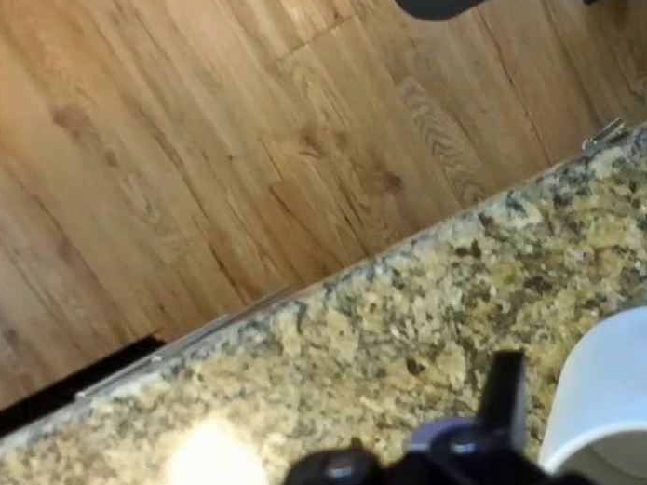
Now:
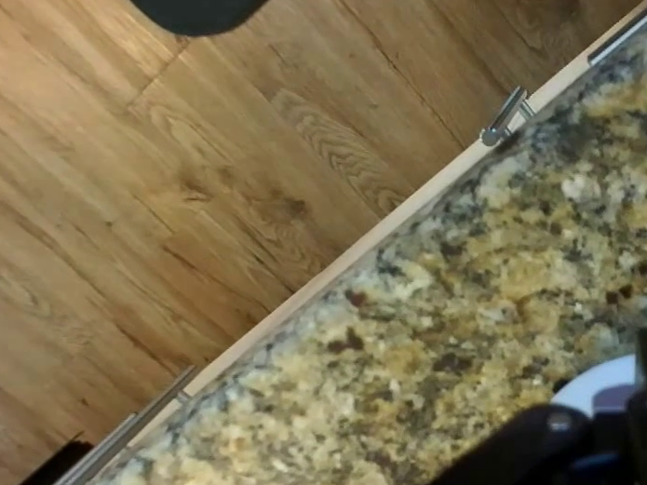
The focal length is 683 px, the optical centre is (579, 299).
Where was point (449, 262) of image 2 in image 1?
[557, 209]
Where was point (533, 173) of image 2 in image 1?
[631, 161]
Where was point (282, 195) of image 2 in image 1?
[384, 168]
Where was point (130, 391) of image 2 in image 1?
[202, 309]
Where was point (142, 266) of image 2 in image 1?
[247, 201]
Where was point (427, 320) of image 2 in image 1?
[530, 248]
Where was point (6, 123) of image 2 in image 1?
[173, 53]
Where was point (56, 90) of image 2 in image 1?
[222, 36]
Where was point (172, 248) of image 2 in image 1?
[277, 191]
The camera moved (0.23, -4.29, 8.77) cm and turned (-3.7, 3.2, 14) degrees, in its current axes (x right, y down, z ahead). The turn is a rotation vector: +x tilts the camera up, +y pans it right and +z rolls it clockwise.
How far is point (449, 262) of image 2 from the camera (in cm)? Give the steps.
Match in image 1: (557, 209)
Lens distortion: small
With the camera's turn undone = (557, 209) rotated by (3.7, -3.2, -14) degrees = (492, 176)
Parallax in y = 176 - 262 = -86 px
Pixels from centre = 176 - 299 = -123 px
Depth = (focal length × move down - pixels from centre × move ahead) / parallax = (683 × (-4.29) - (-123) × 8.77) / (-86) = (-2930.07 - (-1078.71)) / (-86) = -1851.36 / (-86) = 21.5 cm
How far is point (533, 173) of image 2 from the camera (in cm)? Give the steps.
Match in image 1: (631, 161)
Lens distortion: small
With the camera's turn undone = (631, 161) rotated by (3.7, -3.2, -14) degrees = (553, 111)
Parallax in y = 111 - 173 = -62 px
Pixels from centre = 111 - 299 = -188 px
Depth = (focal length × move down - pixels from centre × move ahead) / parallax = (683 × (-4.29) - (-188) × 8.77) / (-62) = (-2930.07 - (-1648.76)) / (-62) = -1281.31 / (-62) = 20.7 cm
